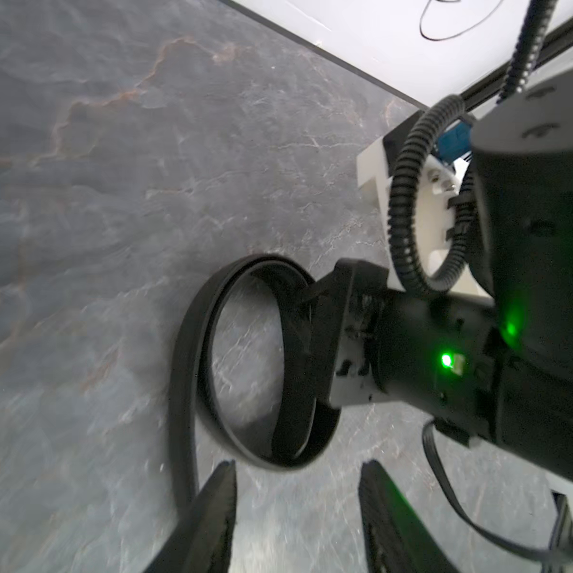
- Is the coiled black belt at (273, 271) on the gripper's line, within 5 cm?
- yes
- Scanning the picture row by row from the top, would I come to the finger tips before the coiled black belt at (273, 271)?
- no
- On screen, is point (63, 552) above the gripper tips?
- no
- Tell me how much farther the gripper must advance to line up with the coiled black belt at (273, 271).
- 16.3 cm
